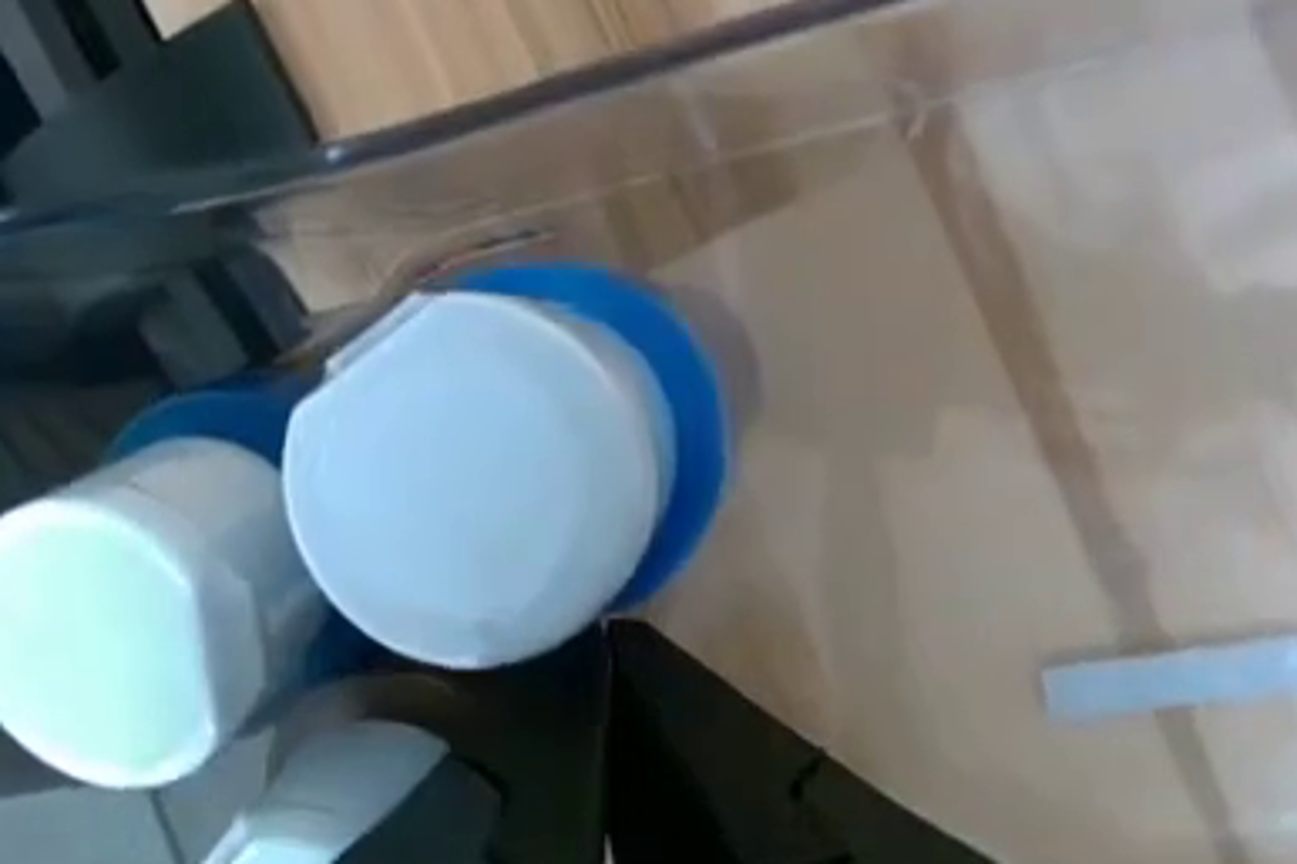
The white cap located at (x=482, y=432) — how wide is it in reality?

2.9 cm

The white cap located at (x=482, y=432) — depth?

8.4 cm

